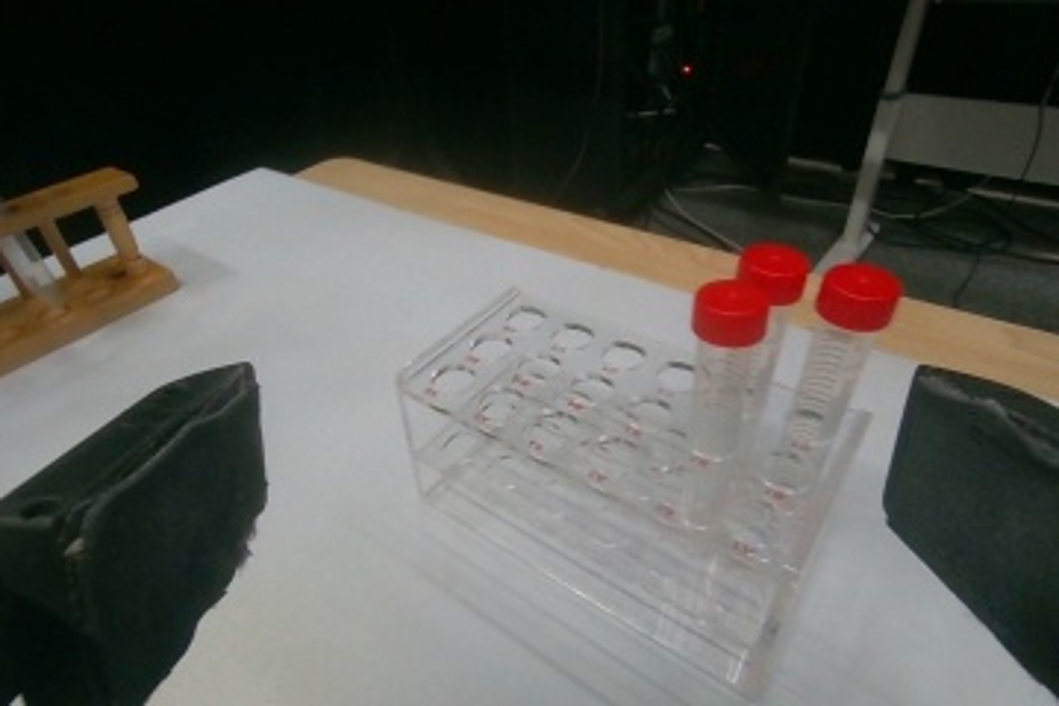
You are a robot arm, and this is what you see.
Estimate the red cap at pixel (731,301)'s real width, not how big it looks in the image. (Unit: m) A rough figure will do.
0.02 m
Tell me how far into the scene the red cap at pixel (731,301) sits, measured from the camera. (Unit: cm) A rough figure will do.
18 cm
